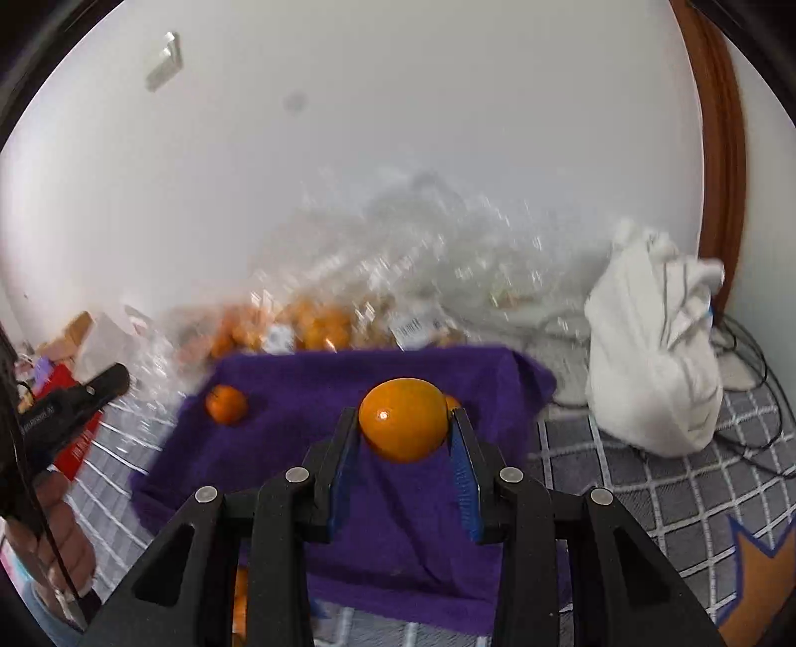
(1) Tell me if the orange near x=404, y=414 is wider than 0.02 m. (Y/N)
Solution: Y
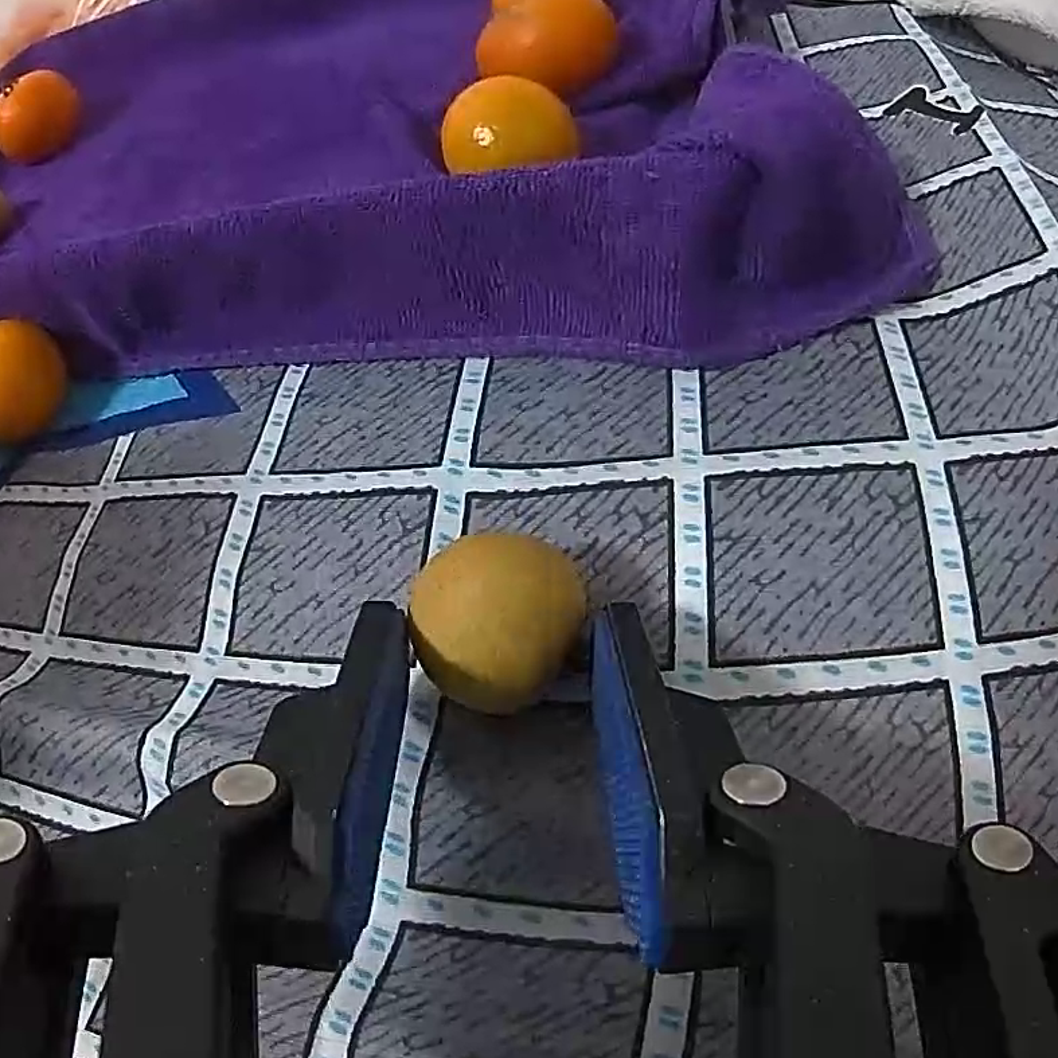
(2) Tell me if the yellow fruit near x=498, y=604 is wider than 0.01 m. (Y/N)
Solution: Y
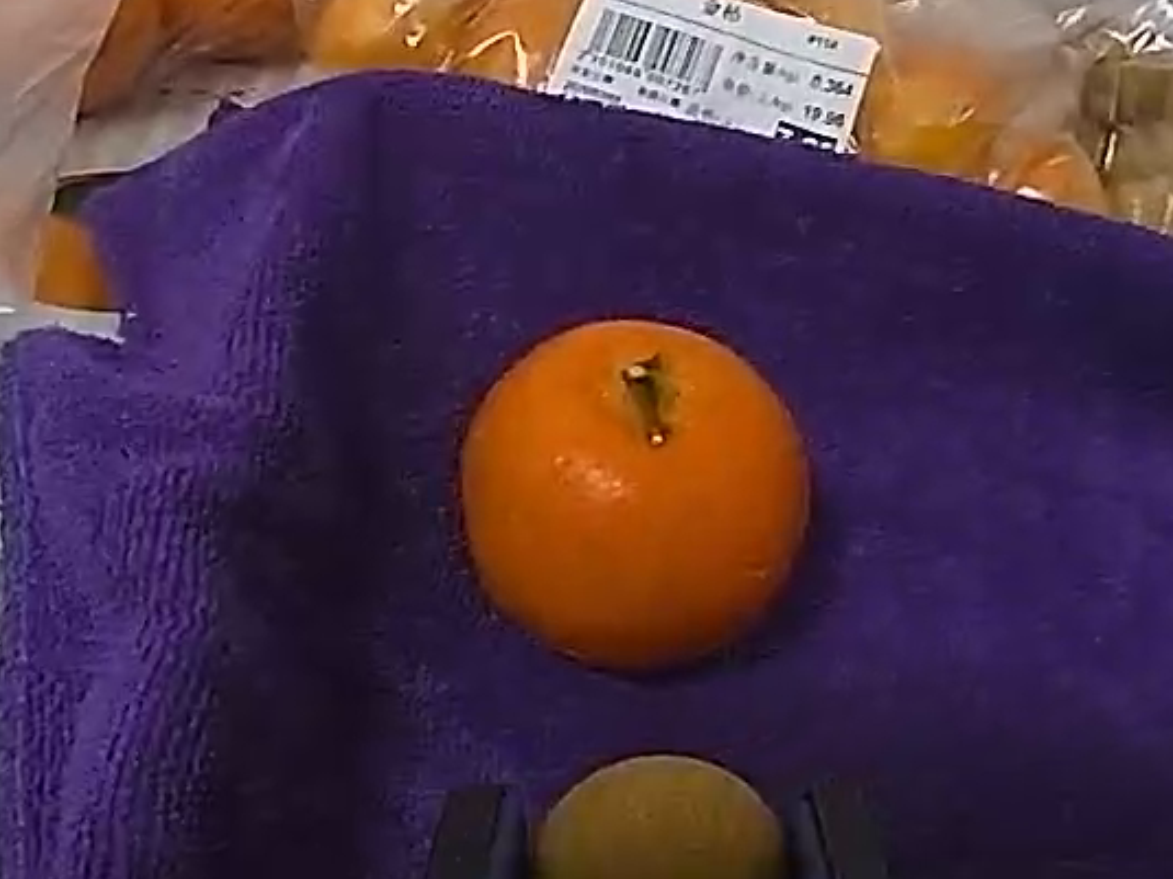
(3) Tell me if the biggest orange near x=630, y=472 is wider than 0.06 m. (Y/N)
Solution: N
